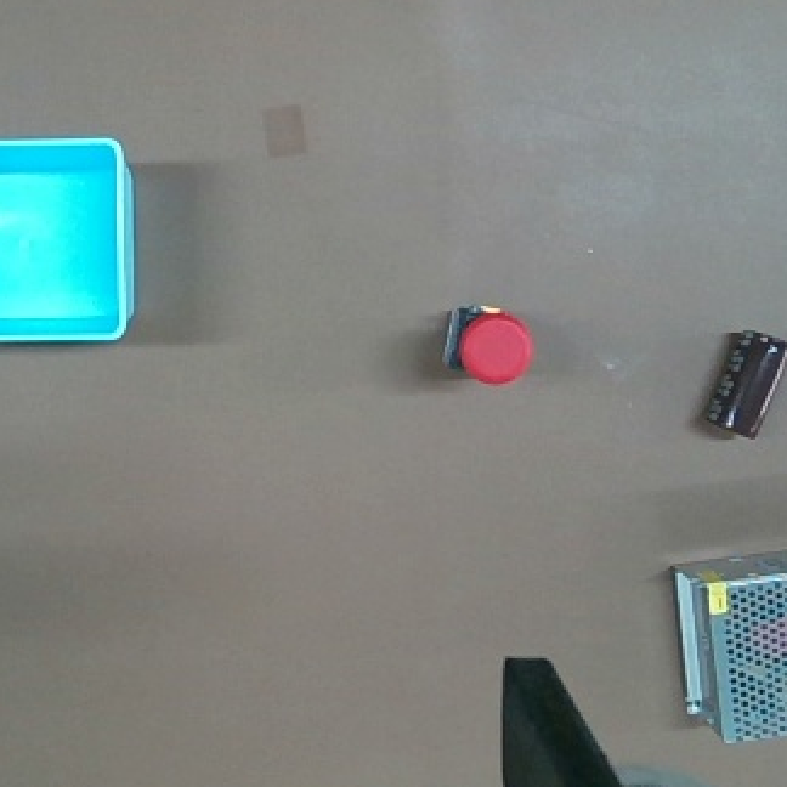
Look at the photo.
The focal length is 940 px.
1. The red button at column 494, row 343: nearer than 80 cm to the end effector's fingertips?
Yes.
